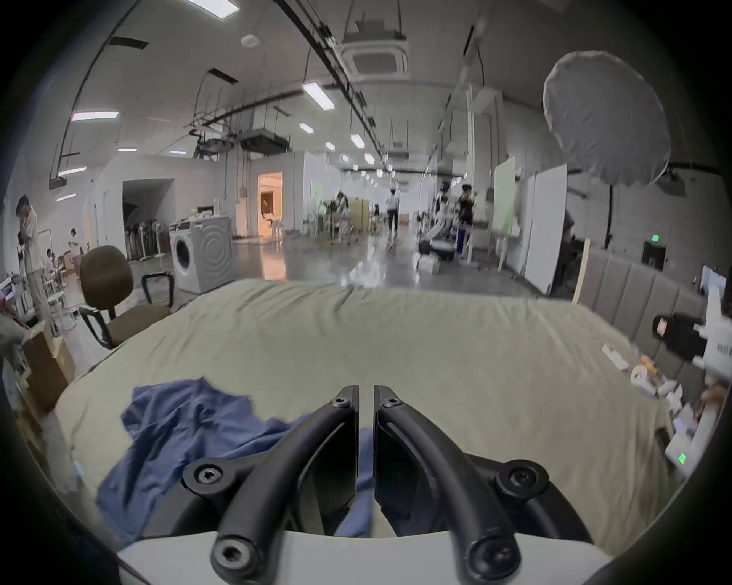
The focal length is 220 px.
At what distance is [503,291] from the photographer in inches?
98.04

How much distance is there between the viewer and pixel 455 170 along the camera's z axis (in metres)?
6.109

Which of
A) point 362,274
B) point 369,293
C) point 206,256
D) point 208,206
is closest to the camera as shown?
point 369,293

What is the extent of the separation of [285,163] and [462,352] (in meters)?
7.759

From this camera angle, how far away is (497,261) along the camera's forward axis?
4211mm

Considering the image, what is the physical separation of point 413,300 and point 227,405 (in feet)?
2.451

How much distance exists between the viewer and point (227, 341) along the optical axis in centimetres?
53.9

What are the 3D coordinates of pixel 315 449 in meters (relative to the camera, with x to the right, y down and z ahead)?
(-0.017, 0.054, 0.061)

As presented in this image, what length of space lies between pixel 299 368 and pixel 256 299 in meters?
0.492

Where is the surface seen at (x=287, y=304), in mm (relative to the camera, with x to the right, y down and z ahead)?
(-307, 41, 806)

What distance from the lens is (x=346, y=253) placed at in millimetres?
4351

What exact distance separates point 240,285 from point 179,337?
0.505m

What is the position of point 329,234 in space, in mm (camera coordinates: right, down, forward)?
(-1091, -1746, 6151)

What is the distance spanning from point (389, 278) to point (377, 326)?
7.430ft

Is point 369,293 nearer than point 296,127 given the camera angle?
Yes

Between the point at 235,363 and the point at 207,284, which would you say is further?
the point at 207,284

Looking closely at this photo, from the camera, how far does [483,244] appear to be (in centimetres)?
494.7

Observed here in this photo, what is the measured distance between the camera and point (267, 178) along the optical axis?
644.9 cm

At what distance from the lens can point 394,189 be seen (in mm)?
6553

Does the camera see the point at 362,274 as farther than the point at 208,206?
No

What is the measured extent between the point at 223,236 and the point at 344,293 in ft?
6.953

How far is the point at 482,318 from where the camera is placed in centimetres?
73.6

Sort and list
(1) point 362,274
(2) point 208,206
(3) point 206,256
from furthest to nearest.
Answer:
(2) point 208,206
(1) point 362,274
(3) point 206,256
